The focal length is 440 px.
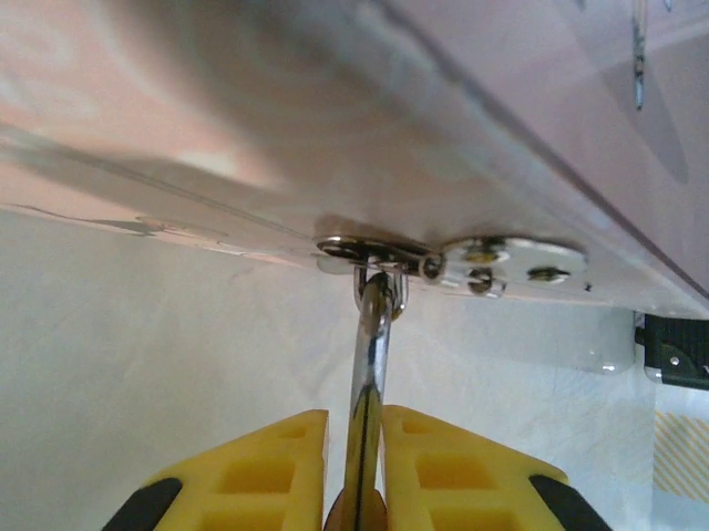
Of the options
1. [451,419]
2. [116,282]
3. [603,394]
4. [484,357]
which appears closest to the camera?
[116,282]

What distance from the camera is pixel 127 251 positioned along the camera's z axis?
0.299ft

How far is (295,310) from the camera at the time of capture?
0.12m

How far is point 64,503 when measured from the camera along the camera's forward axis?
0.272 feet

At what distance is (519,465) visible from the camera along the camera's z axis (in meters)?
0.07

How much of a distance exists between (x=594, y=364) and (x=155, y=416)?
314 mm

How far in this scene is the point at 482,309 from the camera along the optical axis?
0.647 ft

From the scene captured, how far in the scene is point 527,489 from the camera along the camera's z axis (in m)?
0.06

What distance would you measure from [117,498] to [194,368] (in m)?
0.03

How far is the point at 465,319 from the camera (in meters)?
0.19

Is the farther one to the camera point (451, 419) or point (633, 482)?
point (633, 482)

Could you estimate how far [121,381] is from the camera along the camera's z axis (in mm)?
90

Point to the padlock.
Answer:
(369, 365)

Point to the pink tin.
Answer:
(332,111)

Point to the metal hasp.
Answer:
(487, 261)

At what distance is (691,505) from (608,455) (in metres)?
0.26

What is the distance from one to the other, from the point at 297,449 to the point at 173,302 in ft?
0.15

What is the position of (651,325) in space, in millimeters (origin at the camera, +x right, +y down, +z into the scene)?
(271, 53, 385)

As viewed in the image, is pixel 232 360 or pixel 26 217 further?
pixel 232 360

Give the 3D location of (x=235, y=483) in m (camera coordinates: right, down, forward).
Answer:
(-0.018, 0.036, 0.071)
